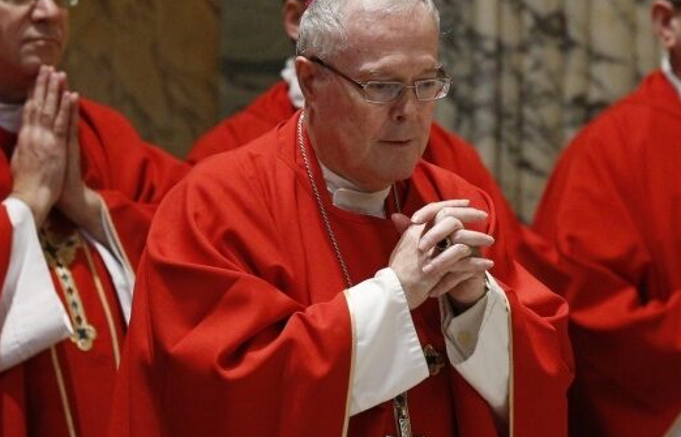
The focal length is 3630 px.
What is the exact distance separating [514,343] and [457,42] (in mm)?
6100

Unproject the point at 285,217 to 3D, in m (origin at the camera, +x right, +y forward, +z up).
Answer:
(-0.12, 8.09, 0.00)

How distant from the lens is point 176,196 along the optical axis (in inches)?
323

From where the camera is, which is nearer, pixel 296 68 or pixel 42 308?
pixel 296 68

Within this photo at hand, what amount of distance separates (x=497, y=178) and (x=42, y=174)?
413 cm

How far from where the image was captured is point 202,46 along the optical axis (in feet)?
44.5

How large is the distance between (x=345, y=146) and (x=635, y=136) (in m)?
3.59

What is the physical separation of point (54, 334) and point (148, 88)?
381 centimetres

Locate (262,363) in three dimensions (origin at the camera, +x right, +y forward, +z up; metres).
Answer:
(-0.16, 7.54, -0.30)

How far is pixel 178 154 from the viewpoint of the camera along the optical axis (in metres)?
13.5

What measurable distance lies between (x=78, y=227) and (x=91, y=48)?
2.84 meters

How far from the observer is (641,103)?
11734 millimetres

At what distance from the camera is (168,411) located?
7.79m

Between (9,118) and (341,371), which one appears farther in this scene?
(9,118)

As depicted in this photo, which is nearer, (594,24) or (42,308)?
(42,308)

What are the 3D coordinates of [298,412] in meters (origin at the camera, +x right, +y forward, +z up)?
(-0.09, 7.53, -0.40)

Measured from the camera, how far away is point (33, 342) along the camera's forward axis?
9.62m

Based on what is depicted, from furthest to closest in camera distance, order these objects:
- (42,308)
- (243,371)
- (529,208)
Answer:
(529,208)
(42,308)
(243,371)

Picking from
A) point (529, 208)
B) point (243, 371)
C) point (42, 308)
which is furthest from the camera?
point (529, 208)

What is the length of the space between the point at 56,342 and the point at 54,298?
140 millimetres

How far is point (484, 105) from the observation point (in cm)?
1384

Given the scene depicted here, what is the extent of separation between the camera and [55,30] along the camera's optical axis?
10.5 metres

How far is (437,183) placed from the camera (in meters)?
8.68
